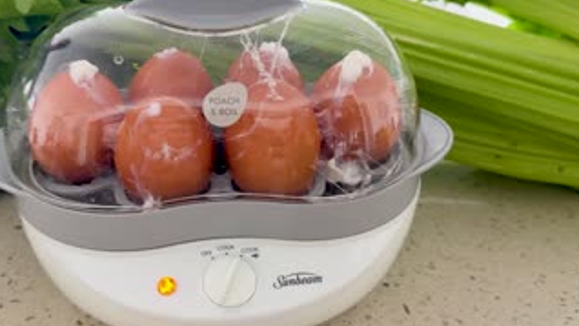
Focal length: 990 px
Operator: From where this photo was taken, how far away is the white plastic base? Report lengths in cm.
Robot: 41.0
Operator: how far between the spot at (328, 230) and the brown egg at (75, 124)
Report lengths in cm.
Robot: 12.1
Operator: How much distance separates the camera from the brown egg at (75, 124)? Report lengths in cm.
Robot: 44.0
